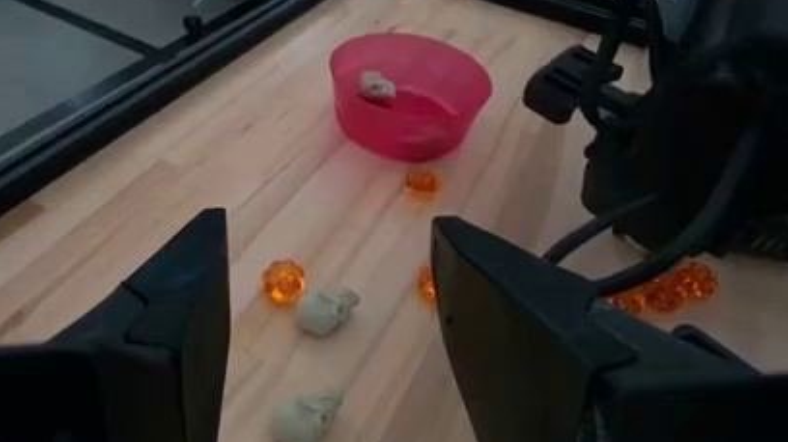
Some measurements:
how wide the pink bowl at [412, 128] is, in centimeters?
11.1 centimeters or so.
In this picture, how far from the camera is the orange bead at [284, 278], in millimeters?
I'd estimate 336 millimeters.
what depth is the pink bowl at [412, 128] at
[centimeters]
That's 42.2 centimeters.
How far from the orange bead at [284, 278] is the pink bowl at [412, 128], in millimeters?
Around 145 millimeters.
